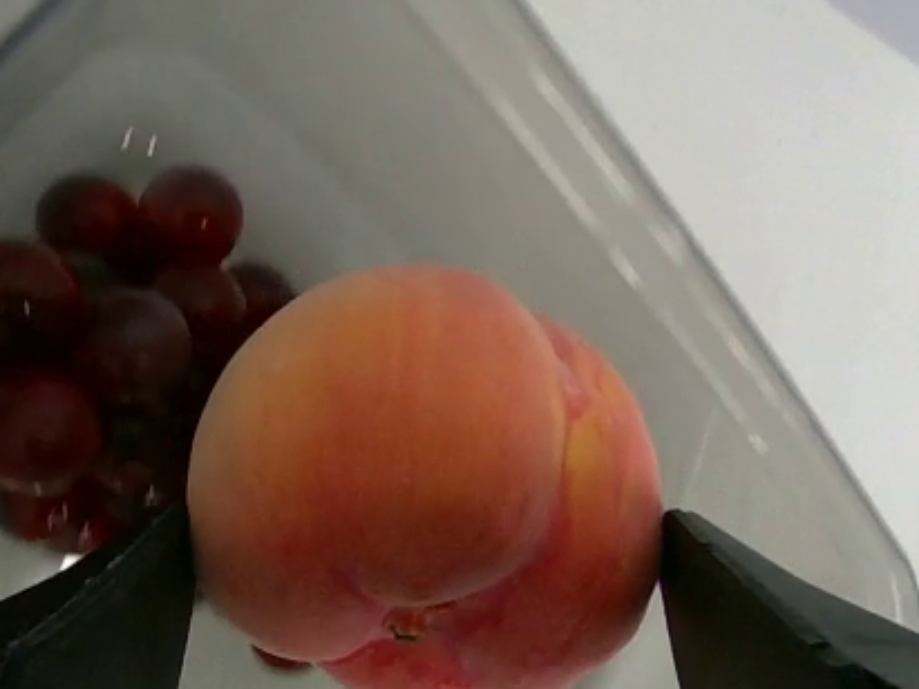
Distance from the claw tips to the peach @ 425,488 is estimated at 4cm.
